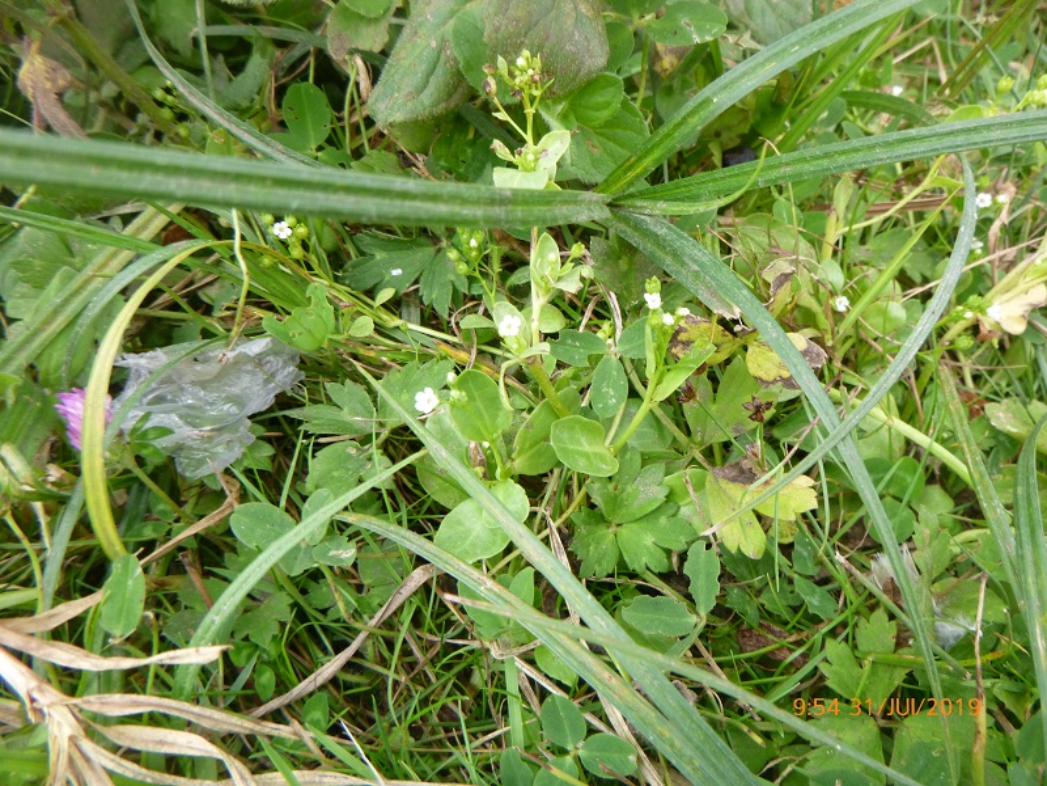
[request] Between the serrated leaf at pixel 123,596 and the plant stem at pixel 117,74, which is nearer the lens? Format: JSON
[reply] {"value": "serrated leaf"}
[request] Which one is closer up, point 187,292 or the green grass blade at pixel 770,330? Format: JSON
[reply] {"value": "green grass blade at pixel 770,330"}
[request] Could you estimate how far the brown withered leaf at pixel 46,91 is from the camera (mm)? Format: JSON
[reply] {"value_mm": 192}
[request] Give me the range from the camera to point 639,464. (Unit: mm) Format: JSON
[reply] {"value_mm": 185}
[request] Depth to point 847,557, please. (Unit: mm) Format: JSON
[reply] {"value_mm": 193}
